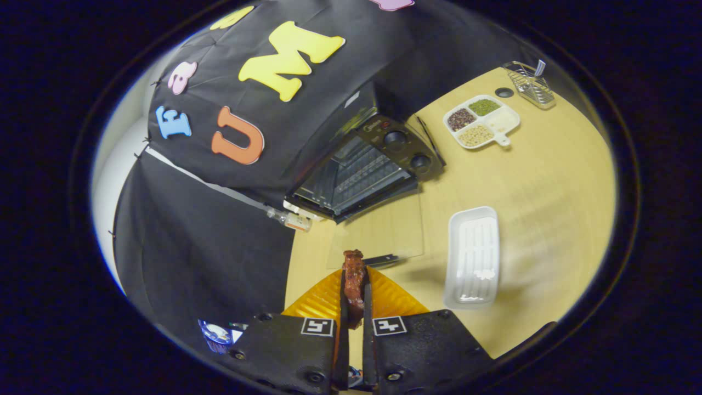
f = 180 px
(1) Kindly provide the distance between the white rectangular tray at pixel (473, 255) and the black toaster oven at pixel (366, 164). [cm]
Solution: 37.3cm
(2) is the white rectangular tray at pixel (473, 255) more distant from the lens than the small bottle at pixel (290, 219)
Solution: no
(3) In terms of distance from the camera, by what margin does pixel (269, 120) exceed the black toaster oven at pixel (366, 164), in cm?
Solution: 10.3cm
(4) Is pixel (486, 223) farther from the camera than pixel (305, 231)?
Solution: no
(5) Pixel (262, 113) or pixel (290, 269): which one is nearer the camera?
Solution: pixel (262, 113)
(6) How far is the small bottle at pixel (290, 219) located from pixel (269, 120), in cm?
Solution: 47.9cm
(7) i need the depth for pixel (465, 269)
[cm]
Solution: 19.8cm
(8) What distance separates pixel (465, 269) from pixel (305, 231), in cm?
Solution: 64.8cm
